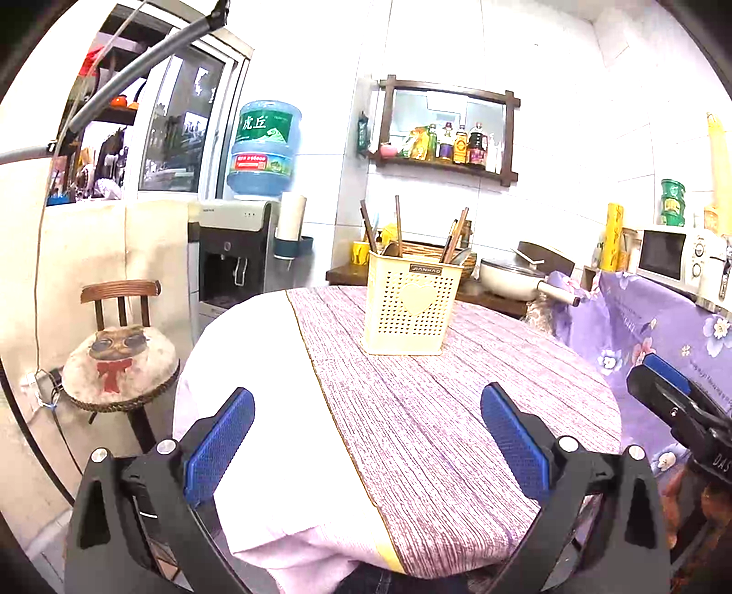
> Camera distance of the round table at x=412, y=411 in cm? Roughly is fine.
approx. 30 cm
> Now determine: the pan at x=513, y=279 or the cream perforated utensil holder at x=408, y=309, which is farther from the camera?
the pan
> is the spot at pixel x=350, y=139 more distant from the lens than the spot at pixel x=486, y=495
yes
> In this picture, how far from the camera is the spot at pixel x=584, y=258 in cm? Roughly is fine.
approx. 120 cm
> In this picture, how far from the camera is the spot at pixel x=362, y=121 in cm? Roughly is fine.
approx. 107 cm
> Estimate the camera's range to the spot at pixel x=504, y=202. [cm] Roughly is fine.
approx. 126 cm
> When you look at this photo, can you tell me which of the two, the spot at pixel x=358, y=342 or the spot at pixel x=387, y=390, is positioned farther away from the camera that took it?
the spot at pixel x=358, y=342
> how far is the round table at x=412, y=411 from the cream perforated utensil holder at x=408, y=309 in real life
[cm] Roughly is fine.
approx. 17 cm
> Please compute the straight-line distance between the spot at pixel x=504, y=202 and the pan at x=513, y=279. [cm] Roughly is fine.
approx. 58 cm
